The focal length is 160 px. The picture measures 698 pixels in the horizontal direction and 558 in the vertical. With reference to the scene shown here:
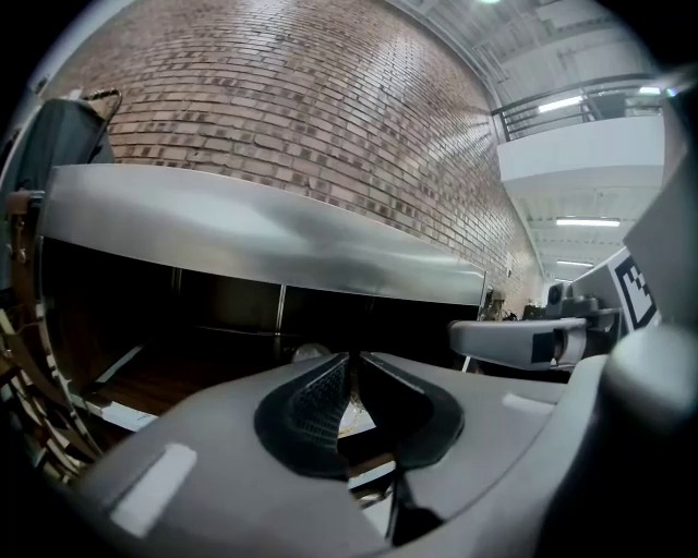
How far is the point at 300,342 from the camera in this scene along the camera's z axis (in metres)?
0.56

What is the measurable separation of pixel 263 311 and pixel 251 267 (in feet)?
1.53

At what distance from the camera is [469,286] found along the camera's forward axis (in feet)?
0.92

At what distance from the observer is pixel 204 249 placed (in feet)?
0.34

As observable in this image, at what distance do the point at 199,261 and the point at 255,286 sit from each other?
44.8 cm

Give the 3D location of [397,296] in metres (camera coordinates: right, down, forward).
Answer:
(0.057, 0.025, 0.195)

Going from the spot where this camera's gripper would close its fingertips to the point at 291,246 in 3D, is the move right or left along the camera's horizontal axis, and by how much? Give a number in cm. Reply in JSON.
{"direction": "left", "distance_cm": 5.8}

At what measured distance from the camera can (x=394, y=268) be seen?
0.19m

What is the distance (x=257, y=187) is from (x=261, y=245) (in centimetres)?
4.9

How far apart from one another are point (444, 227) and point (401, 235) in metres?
1.03

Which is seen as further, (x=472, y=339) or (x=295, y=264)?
(x=295, y=264)

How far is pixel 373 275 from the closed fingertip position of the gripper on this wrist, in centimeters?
8.7

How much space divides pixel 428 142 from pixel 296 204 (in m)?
1.27

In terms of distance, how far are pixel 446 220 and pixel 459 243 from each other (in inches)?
9.33

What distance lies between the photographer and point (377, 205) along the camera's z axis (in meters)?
0.76

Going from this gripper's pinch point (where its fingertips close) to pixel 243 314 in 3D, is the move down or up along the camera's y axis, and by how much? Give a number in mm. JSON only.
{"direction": "down", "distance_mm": 75}

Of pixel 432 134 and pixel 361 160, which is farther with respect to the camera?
pixel 432 134

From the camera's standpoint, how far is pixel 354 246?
16.1 centimetres

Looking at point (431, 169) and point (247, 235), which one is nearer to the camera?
point (247, 235)

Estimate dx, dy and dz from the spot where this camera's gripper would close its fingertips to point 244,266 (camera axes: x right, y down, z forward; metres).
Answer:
(-0.093, -0.061, 0.010)

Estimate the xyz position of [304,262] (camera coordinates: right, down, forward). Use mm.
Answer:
(-40, -12, 141)

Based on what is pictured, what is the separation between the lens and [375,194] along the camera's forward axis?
0.75 metres

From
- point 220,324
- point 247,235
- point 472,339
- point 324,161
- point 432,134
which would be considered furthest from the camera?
point 432,134

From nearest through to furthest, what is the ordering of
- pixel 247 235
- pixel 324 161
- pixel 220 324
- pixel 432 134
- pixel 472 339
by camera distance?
pixel 472 339
pixel 247 235
pixel 220 324
pixel 324 161
pixel 432 134

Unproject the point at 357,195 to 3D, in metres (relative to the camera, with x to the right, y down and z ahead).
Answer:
(0.031, -0.369, 0.707)

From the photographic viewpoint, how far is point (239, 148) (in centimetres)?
47.0

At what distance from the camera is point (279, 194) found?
0.12 meters
